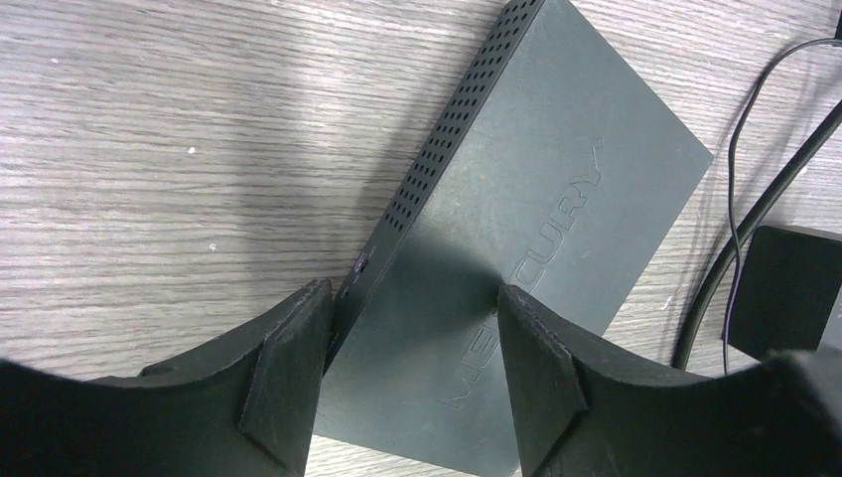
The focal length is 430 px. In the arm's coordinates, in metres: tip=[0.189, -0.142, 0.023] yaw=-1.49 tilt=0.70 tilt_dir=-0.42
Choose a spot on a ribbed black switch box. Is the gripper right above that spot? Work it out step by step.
Ribbed black switch box: at (784, 317)
Going straight down, the gripper lands at: (413, 292)
Gap right in the picture ≈ 0.196 m
Gap up in the picture ≈ -0.037 m
Picture right, in the arm's axes = (cos(yaw), sin(yaw)) = (cos(-1.49), sin(-1.49)) = (0.081, -0.997)
Picture up, in the arm's axes = (-sin(yaw), cos(yaw)) = (0.997, 0.081)
Move = gap right · picture right + gap up · picture up = 0.196 · (0.081, -0.997) + (-0.037) · (0.997, 0.081) = (-0.021, -0.198) m
Target = tip + move = (0.189, -0.142) + (-0.021, -0.198) = (0.168, -0.340) m
Length of the move = √((-0.021)² + (-0.198)²) = 0.199 m
Lined up (within 0.02 m)? 0.199 ≥ 0.02, so no
